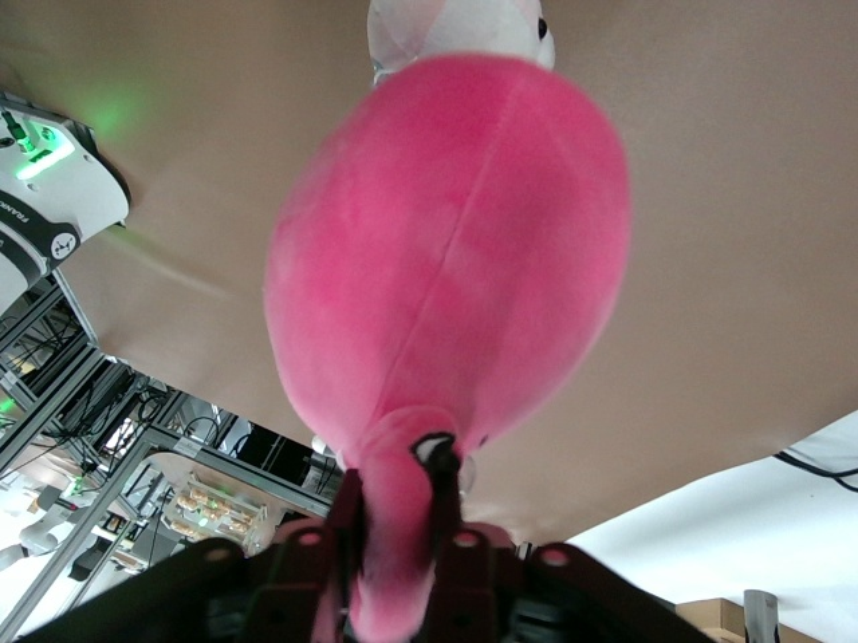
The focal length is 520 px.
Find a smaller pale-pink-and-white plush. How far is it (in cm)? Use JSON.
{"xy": [456, 28], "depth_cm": 24.1}
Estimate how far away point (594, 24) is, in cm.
38.3
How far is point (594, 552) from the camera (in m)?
1.185
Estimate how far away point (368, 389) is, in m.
0.158
